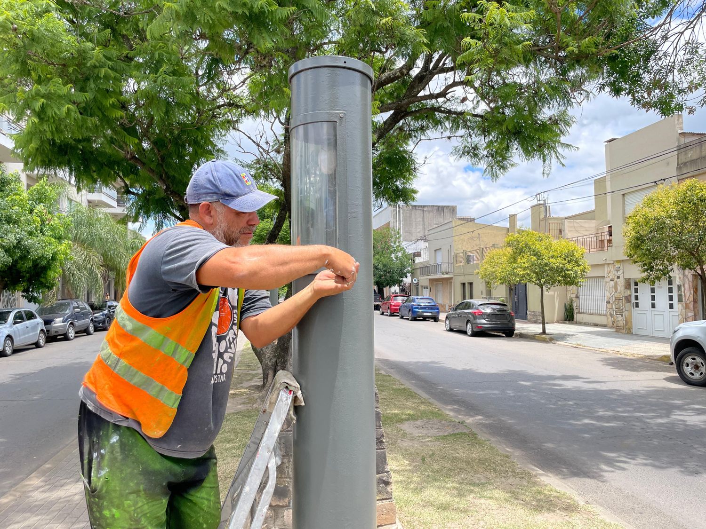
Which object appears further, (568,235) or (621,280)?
(568,235)

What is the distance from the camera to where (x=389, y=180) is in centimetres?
901

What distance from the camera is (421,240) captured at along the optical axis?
178 ft

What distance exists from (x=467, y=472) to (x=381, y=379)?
16.9ft

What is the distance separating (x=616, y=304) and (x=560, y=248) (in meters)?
3.96

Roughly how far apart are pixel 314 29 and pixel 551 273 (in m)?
14.9

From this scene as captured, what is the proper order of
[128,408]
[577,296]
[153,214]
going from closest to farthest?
[128,408] → [153,214] → [577,296]

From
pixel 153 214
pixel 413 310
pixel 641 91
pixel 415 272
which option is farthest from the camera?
pixel 415 272

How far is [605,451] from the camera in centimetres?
572

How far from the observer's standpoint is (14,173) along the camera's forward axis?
1756 centimetres

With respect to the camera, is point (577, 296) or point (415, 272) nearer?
point (577, 296)

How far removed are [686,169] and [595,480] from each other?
51.4ft

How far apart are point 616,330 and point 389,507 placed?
1939 cm

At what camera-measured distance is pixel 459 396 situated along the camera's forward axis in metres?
8.70

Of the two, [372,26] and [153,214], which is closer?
[372,26]

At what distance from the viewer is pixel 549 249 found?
18.3 metres

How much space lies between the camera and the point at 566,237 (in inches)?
1033

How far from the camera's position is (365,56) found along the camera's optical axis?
604 centimetres

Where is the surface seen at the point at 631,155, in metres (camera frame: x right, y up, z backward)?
(10.31, 4.03, -19.72)

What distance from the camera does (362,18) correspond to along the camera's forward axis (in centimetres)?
556

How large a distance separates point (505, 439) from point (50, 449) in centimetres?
532

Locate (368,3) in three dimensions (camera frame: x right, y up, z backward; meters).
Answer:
(0.15, 2.64, -5.37)

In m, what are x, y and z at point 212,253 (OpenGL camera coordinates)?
(-0.41, 0.03, -1.55)
